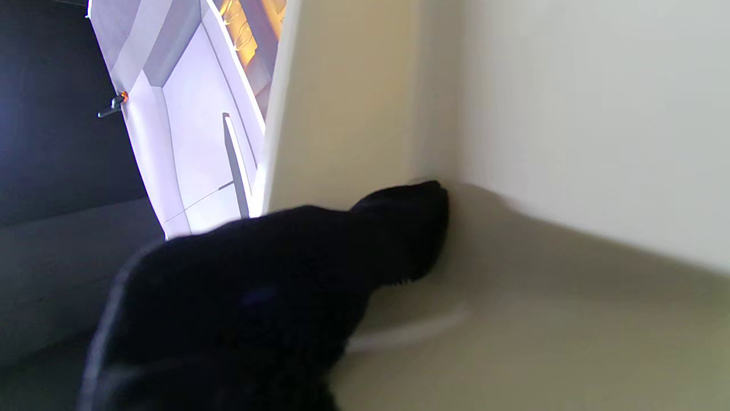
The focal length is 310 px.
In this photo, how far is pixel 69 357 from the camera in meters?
1.26

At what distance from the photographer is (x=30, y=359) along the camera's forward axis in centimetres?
121.6

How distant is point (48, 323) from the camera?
4.399 feet

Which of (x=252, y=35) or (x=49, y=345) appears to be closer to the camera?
(x=252, y=35)

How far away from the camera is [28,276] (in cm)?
136.4

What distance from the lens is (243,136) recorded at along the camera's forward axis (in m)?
0.59

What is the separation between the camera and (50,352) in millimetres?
1267

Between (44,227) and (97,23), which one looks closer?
(97,23)

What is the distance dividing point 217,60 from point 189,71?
0.10 m

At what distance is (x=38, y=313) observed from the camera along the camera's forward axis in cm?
133.3

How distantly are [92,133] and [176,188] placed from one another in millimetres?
1547

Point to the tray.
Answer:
[570, 115]

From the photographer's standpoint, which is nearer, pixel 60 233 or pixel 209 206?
pixel 209 206

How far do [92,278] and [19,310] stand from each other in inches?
10.99

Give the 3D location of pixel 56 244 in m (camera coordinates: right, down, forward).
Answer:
(-1.441, 0.162, 1.497)

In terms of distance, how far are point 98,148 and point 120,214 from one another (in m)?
0.42

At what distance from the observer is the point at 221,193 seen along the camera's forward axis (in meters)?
0.65

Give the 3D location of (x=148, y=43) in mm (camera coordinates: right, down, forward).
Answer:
(-454, -373, 686)
